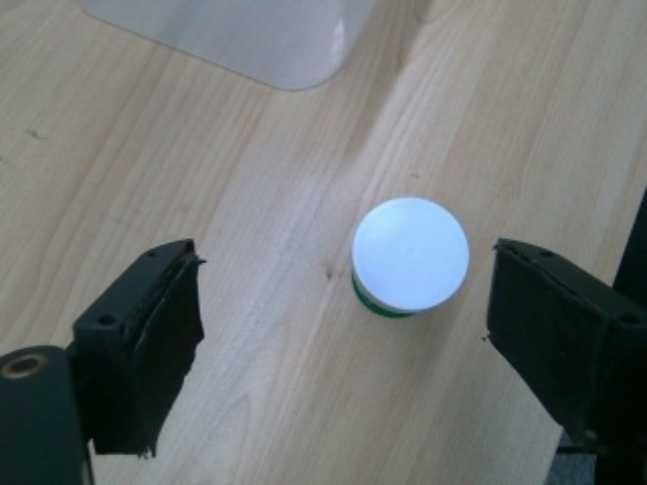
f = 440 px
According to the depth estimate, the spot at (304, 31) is nine inches from the camera.
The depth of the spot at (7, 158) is nine inches.
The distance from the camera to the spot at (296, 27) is nine inches.
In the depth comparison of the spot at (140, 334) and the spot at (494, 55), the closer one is the spot at (140, 334).
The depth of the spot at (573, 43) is nine inches.
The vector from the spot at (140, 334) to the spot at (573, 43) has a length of ten inches.
